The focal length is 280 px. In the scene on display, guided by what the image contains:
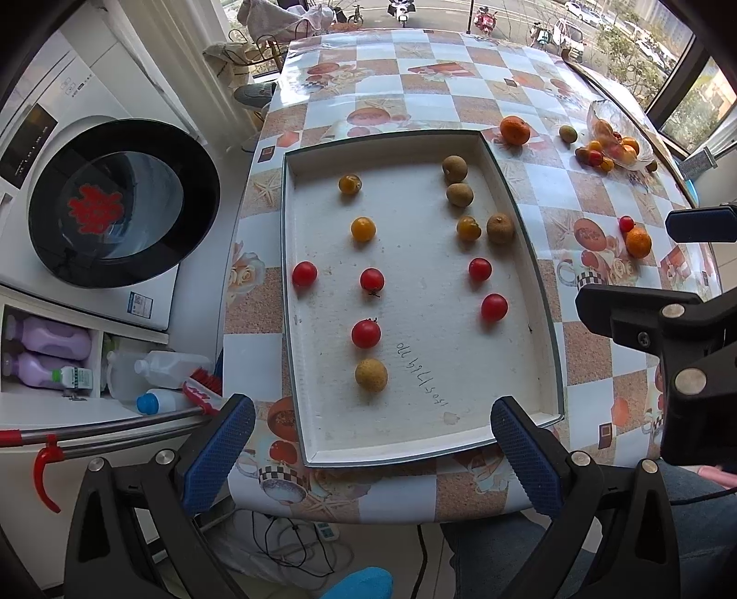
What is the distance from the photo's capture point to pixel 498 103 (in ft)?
0.95

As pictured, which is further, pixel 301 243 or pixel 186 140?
pixel 186 140

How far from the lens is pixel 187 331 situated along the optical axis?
837mm

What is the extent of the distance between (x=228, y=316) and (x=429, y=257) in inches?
7.89

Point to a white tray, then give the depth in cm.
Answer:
(415, 443), 21.4 cm

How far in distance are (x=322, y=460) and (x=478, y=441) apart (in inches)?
4.75

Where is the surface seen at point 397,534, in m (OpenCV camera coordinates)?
(0.078, 0.662, 0.669)

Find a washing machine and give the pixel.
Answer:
(115, 203)

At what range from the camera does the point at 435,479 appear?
207mm

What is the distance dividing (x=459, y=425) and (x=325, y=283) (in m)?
0.17

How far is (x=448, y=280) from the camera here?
0.24m

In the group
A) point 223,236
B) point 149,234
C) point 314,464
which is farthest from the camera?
point 223,236

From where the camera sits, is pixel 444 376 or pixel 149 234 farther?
pixel 149 234

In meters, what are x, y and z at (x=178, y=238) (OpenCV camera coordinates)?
(-0.490, -0.193, 0.586)

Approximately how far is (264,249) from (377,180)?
0.13 m

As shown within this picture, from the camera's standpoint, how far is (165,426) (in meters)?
0.39

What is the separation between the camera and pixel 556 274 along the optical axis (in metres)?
0.24

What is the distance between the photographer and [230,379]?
0.796 feet

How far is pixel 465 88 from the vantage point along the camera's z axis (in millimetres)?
298
